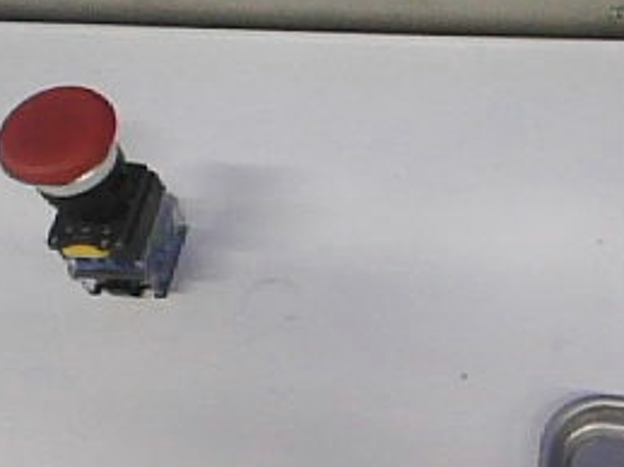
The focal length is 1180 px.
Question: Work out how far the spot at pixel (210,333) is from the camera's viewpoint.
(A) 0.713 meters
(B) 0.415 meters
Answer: (B) 0.415 meters

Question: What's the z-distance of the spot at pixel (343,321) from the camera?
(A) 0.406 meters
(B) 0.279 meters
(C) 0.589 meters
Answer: (A) 0.406 meters

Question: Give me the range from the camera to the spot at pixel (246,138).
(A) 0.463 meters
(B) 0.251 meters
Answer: (A) 0.463 meters

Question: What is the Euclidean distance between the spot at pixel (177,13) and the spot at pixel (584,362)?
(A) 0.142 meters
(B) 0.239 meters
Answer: (B) 0.239 meters

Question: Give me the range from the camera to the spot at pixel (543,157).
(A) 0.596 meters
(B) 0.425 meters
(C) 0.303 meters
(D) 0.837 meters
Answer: (B) 0.425 meters

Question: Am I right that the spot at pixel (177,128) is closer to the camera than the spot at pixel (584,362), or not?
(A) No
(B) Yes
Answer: (A) No

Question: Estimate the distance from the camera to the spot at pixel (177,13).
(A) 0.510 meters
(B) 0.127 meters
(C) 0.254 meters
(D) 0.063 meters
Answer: (A) 0.510 meters

